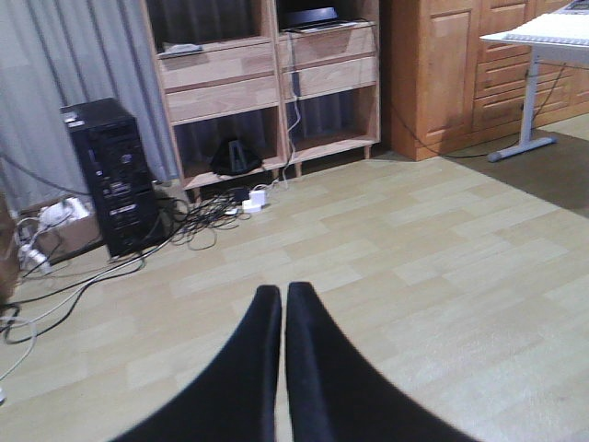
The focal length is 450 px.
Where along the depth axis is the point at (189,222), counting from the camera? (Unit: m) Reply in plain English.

The z-distance from the camera to the point at (189,222) is 2.22 metres.

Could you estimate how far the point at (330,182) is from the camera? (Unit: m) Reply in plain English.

The point at (330,182) has a depth from the camera of 2.47 metres.

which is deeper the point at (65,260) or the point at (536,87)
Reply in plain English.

Between the point at (65,260) and the point at (536,87), the object deeper in the scene is the point at (536,87).

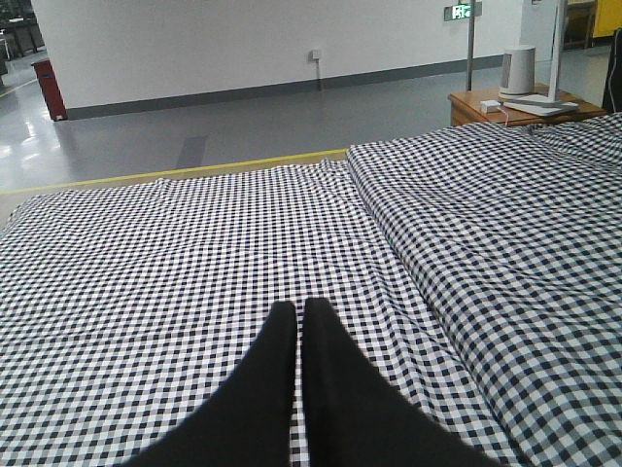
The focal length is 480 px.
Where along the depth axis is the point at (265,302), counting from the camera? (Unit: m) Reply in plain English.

The z-distance from the camera to the point at (265,302) is 0.89 metres.

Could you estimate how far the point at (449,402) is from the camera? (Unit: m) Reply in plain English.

The point at (449,402) has a depth from the camera of 0.65 metres.

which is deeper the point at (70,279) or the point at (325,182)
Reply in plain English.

Between the point at (70,279) and the point at (325,182), the object deeper in the scene is the point at (325,182).

